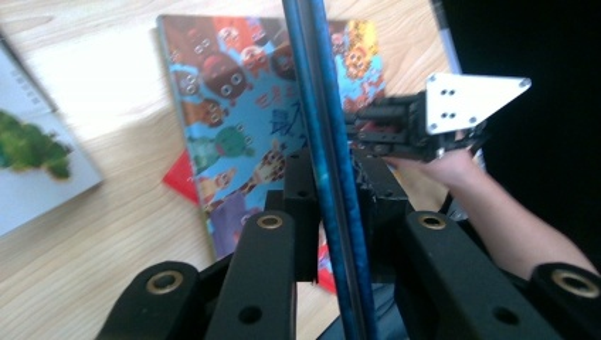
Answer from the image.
The camera sees the animal-face book near (234, 106) at a depth of 299 millimeters.
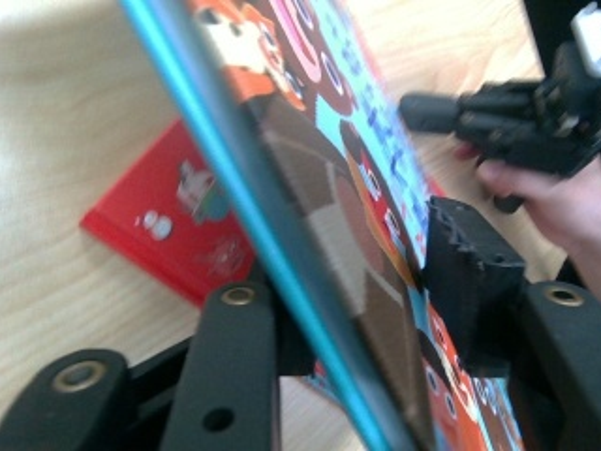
The camera sees pixel (594, 247) at a depth of 305 millimeters.
